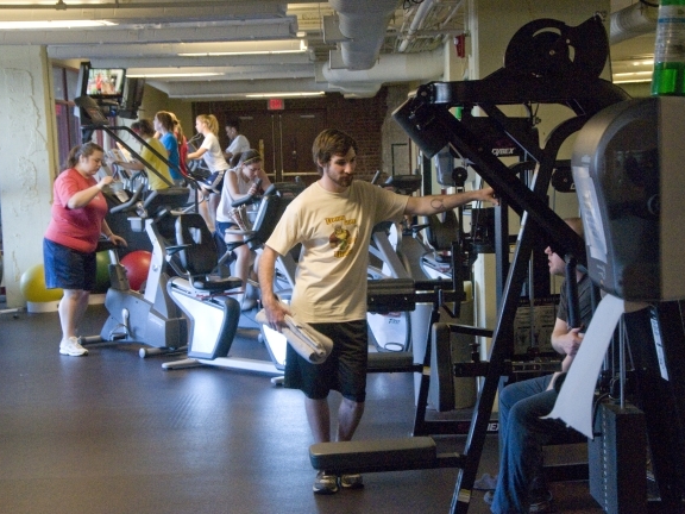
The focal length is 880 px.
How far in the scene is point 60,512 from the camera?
137 inches

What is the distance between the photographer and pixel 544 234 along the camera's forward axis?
240 cm

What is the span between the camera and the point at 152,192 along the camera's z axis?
6.23m

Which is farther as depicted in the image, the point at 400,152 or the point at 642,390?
the point at 400,152

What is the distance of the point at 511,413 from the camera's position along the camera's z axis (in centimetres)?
293

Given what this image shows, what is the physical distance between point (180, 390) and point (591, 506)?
284cm

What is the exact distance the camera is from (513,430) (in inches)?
115

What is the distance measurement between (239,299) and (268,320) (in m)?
3.47

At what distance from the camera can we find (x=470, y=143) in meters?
2.47

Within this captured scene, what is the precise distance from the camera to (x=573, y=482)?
3608 mm

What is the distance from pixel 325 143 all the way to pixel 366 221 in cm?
37

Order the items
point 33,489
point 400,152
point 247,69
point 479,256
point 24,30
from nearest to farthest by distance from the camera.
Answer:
point 33,489, point 479,256, point 24,30, point 247,69, point 400,152

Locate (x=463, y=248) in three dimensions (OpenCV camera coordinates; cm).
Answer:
(49, -4, 356)

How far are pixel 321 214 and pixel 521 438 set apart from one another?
3.85 feet

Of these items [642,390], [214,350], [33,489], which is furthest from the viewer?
[214,350]

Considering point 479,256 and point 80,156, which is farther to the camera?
point 80,156

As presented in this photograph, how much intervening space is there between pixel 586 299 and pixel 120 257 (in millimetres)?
7167

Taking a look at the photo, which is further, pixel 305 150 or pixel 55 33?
pixel 305 150

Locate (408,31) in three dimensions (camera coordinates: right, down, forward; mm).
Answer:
(667, -2279, 8942)

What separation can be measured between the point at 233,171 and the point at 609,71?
3729mm

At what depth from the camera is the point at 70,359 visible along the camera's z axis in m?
6.46

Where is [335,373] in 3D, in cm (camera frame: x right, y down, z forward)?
(-3, 47, 358)

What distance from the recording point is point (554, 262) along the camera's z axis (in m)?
3.08
